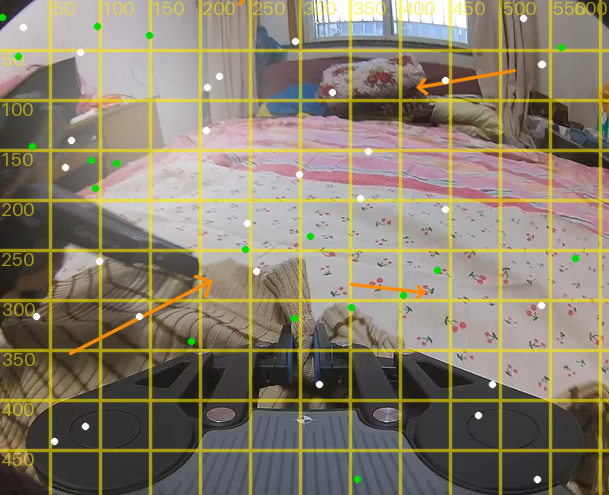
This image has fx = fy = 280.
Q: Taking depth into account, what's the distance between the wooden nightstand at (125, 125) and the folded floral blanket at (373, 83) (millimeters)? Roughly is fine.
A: Straight line: 1252 millimeters.
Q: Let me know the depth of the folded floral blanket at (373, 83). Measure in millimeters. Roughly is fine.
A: 1220 millimeters or so.
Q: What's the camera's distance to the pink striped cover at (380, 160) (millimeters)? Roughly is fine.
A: I'd say 515 millimeters.
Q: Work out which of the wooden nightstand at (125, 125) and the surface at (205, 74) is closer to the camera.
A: The wooden nightstand at (125, 125), it seems.
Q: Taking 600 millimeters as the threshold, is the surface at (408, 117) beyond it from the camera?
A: Yep
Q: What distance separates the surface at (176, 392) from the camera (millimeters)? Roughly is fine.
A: 62 millimeters or so.
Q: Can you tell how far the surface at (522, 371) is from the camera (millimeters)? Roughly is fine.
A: Around 156 millimeters.
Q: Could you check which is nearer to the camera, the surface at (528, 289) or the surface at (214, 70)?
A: The surface at (528, 289) sits closer.
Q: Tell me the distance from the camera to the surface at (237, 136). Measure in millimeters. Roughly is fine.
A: Looks like 800 millimeters.
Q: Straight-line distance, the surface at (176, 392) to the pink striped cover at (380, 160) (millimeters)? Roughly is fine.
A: They're about 540 millimeters apart.
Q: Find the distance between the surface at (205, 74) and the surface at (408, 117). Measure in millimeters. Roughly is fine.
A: roughly 1751 millimeters
